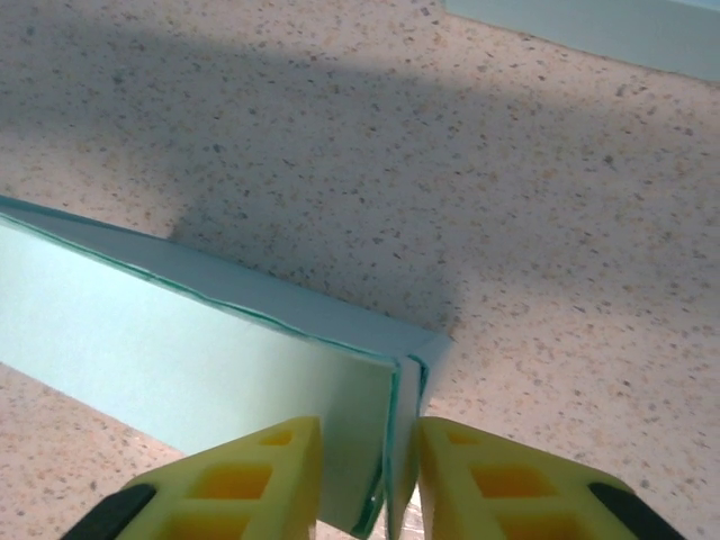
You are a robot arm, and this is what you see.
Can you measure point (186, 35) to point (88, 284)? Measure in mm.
176
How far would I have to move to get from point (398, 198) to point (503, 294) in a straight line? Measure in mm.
66
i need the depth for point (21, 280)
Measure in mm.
121
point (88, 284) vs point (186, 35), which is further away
point (186, 35)
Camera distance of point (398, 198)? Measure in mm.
212
